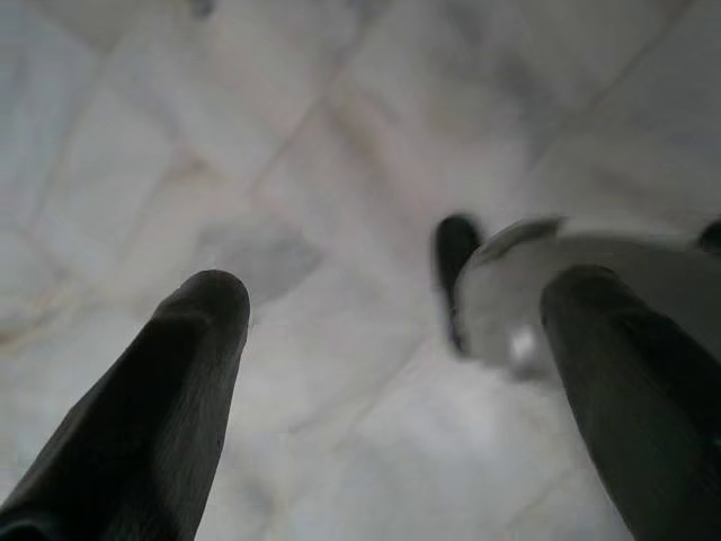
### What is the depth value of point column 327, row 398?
roughly 63.4cm

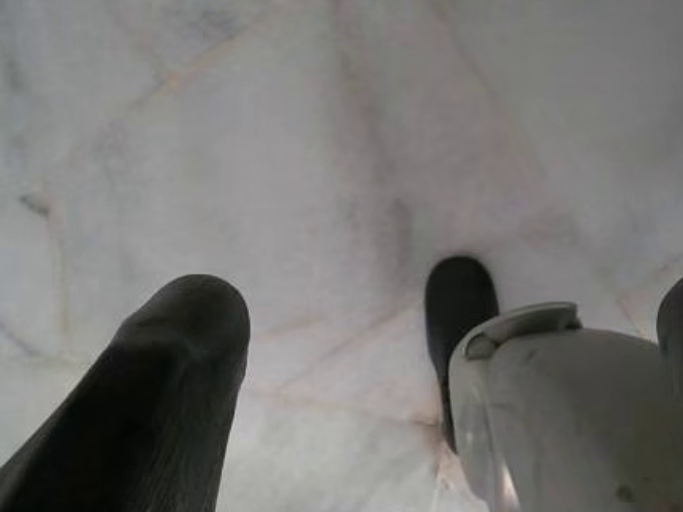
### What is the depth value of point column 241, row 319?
roughly 10.1cm

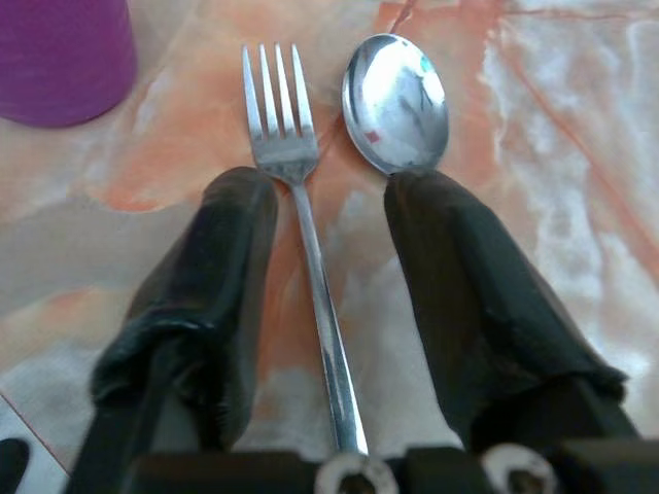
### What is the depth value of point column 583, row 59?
roughly 19.4cm

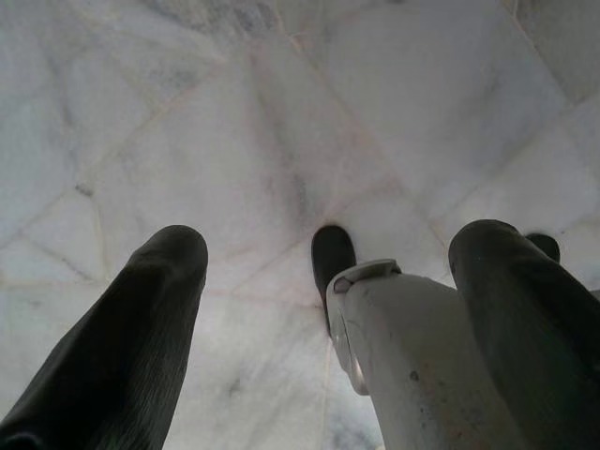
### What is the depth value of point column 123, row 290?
roughly 7.0cm

